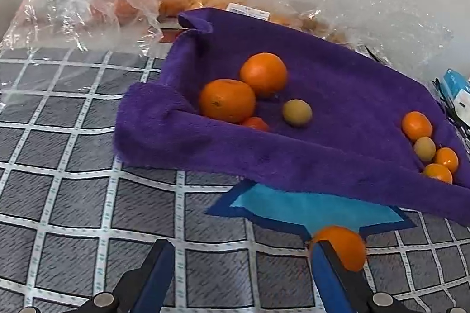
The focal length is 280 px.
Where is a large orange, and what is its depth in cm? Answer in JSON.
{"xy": [225, 99], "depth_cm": 18.8}
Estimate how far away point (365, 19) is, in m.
0.36
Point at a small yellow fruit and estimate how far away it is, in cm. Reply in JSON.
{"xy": [296, 111], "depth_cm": 22.2}
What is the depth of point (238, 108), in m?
0.19
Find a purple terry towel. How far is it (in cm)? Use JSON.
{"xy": [311, 163], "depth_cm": 17.8}
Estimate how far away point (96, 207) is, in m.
0.14
